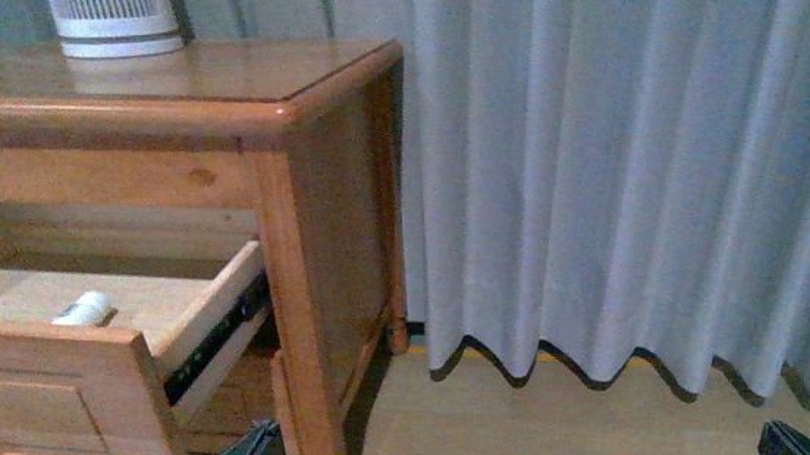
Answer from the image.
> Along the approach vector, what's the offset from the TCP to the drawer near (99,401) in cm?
approx. 20.5 centimeters
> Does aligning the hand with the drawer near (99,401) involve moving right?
no
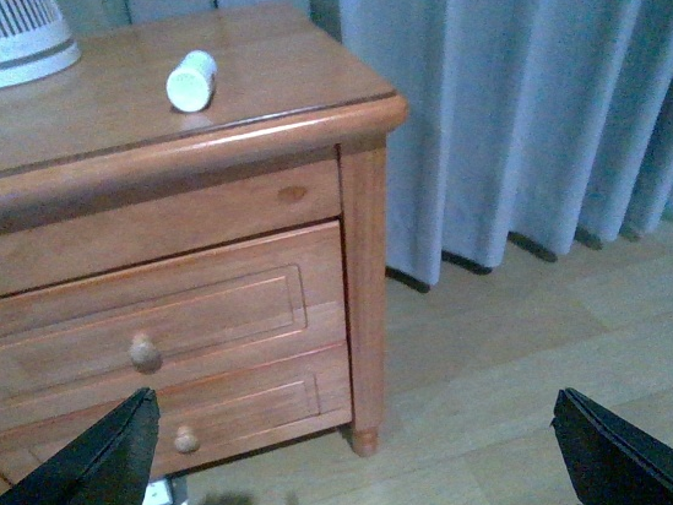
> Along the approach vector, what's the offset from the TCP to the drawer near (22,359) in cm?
approx. 24.9 centimeters
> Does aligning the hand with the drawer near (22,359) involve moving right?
no
